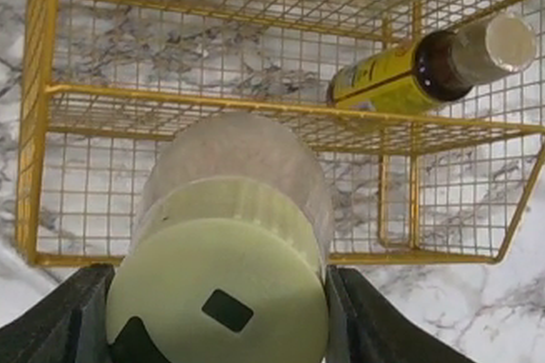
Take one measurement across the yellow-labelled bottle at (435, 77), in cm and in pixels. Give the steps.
Physical size ≈ 3.4 cm
Edges: (421, 40), (445, 104)
Apparent size = √((445 − 421)² + (104 − 40)²) = 68 px
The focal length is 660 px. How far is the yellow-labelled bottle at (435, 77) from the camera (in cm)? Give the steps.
Distance from the camera = focal length × physical size / apparent size = 660 × 3.4 / 68 = 33.0 cm
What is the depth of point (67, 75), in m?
0.398
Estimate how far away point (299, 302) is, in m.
0.129
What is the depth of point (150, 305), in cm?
12.9
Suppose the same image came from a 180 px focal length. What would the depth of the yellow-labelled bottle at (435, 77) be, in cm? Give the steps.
Distance from the camera = focal length × physical size / apparent size = 180 × 3.4 / 68 = 9.0 cm
